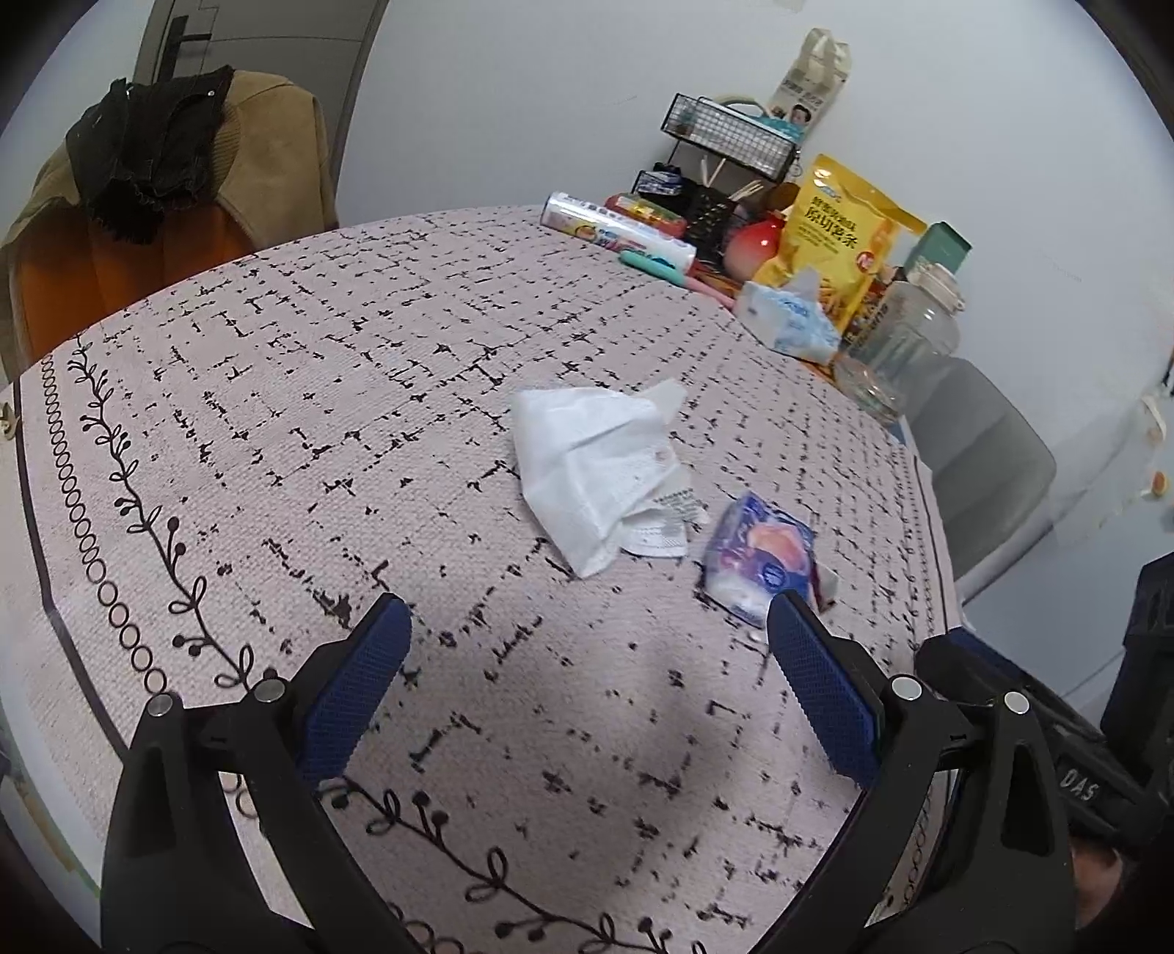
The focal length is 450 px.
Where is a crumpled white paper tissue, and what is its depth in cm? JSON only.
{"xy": [595, 471], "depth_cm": 18.1}
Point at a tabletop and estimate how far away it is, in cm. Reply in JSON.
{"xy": [308, 381], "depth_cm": 20.6}
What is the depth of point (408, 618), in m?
0.110
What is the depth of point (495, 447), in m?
0.226
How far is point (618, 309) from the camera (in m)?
0.400
